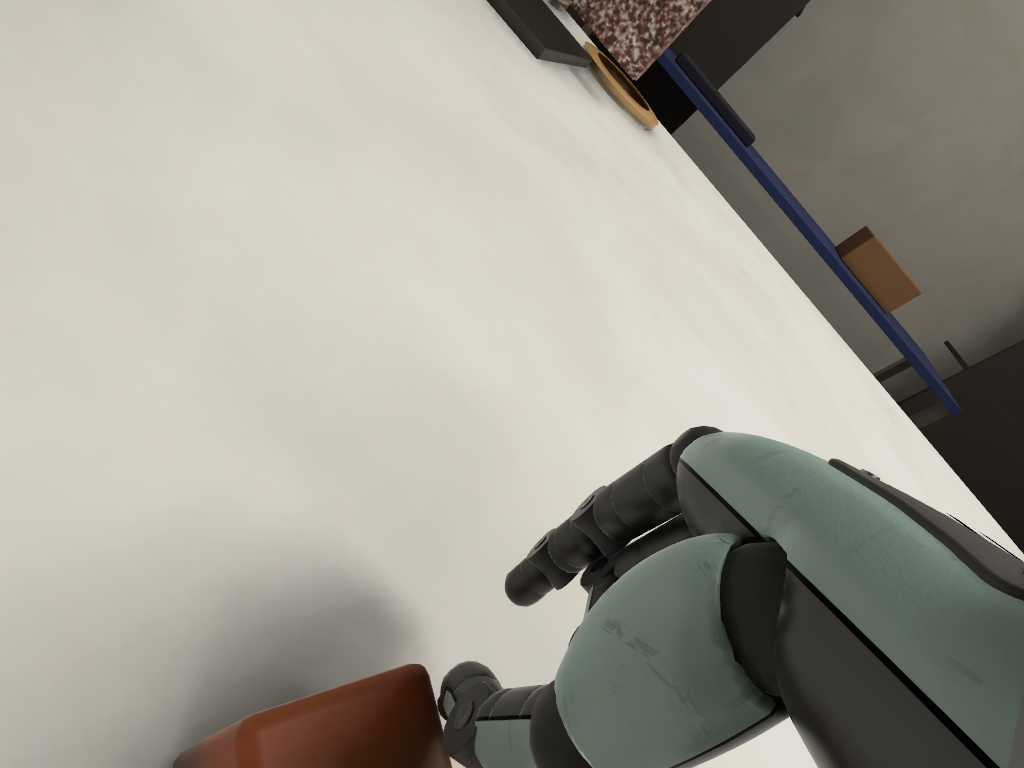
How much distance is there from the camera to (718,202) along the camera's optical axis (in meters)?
1.163

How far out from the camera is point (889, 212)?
11.413 ft

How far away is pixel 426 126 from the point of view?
1.353 feet

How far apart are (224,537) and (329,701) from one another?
69 millimetres

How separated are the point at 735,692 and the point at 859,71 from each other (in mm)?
4171

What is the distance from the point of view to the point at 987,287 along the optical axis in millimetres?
3456

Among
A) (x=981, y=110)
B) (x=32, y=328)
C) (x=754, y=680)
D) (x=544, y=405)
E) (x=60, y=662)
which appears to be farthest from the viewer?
(x=981, y=110)

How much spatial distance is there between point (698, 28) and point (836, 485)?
355.4 centimetres

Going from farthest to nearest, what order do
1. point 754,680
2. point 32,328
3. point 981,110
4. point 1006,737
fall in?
1. point 981,110
2. point 32,328
3. point 754,680
4. point 1006,737

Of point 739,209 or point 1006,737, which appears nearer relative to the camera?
point 1006,737

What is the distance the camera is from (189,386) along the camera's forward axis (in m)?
0.182

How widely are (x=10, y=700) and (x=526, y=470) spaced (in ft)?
0.631

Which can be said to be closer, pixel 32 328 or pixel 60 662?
pixel 60 662

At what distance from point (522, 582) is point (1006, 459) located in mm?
4158

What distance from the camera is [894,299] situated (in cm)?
284.3

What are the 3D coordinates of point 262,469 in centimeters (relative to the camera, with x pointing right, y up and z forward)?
(-8.1, -2.8, 18.3)

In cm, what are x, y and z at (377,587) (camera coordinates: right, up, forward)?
(-4.5, -6.8, 18.7)

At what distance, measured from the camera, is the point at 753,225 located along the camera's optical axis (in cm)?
378.7

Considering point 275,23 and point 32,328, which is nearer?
point 32,328

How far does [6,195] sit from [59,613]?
132 mm

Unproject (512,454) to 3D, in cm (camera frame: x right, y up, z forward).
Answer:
(0.0, -3.4, 27.2)

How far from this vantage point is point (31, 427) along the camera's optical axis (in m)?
0.147

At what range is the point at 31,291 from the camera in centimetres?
16.6
